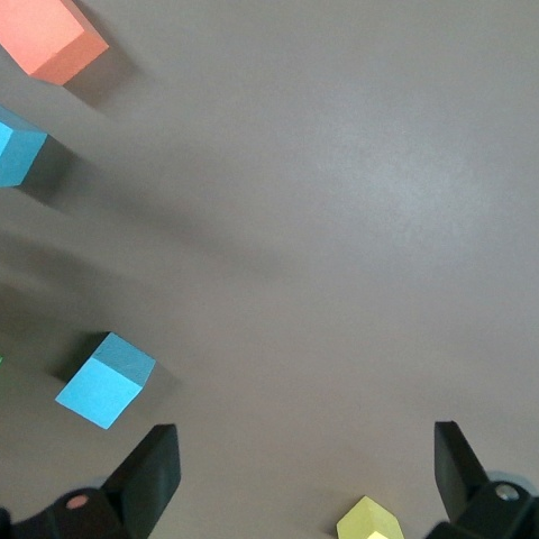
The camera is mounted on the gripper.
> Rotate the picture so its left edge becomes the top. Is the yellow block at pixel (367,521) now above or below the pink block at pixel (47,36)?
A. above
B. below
B.
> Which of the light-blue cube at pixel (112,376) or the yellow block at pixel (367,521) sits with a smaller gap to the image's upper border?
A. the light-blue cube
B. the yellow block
A.
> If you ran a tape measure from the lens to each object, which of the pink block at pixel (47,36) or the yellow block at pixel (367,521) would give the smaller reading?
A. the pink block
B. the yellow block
A.
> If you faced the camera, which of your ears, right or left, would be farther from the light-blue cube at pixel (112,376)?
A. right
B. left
B.
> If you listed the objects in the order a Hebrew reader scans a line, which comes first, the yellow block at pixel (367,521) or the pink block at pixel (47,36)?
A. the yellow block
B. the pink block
A.
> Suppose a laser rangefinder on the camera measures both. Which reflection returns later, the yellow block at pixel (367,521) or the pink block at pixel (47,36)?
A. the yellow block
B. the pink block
A.
